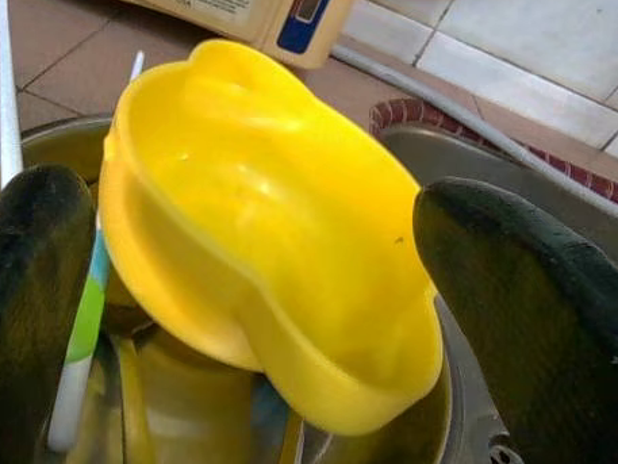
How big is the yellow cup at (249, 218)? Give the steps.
Real size ≈ 10.2 cm
Edges: (116, 110), (439, 372)
Size in the image = sqrt((439 - 116)^2 + (372 - 110)^2) = 416 px
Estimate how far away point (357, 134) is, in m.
0.195
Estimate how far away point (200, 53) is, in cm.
19.3
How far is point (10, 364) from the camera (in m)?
0.065
